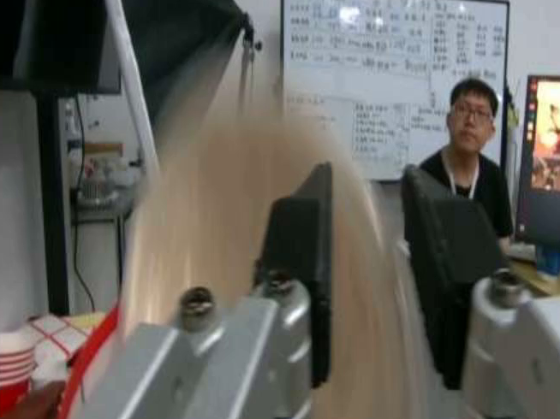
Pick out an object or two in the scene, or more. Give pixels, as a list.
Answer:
- round tan lidded bowl [229,280]
- takeout bag [92,362]

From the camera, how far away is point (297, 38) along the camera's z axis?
7.693 feet

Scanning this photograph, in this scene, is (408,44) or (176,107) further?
(408,44)

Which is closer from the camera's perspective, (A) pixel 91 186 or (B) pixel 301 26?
(A) pixel 91 186

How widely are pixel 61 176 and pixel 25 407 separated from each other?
1.628ft

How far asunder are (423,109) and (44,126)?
1982 mm

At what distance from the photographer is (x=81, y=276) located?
155.7 centimetres

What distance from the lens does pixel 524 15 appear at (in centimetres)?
248.6

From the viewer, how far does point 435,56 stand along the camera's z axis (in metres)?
2.421

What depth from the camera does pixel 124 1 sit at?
107.7 cm

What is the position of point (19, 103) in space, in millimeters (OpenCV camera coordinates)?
(-633, -197, 1096)

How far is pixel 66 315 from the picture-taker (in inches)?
53.12

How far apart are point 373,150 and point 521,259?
45.81 inches

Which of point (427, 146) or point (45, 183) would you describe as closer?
point (45, 183)

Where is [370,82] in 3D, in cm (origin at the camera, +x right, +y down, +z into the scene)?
(53.4, -56.2, 240.0)

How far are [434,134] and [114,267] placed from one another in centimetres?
184.4

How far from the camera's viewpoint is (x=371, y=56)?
7.815 feet

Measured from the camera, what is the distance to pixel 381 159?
2.484 m
